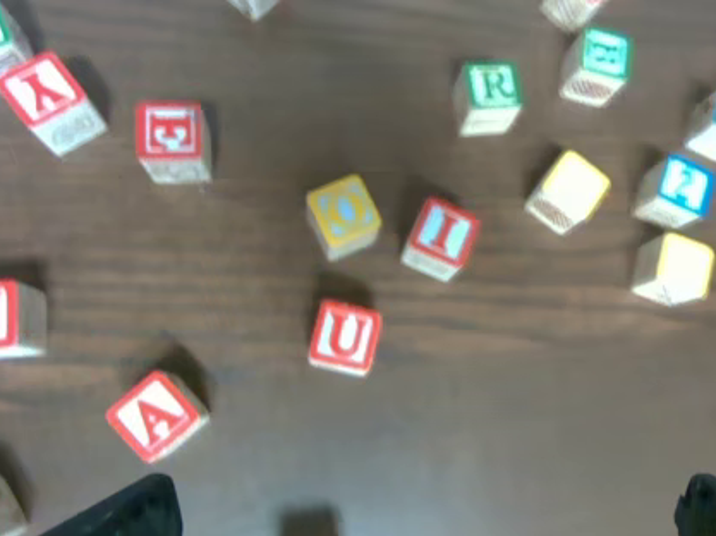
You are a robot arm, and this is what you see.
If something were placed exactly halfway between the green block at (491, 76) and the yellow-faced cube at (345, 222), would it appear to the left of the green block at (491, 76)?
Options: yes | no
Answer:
yes
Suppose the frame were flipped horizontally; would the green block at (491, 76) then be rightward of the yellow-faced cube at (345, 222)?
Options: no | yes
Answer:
no
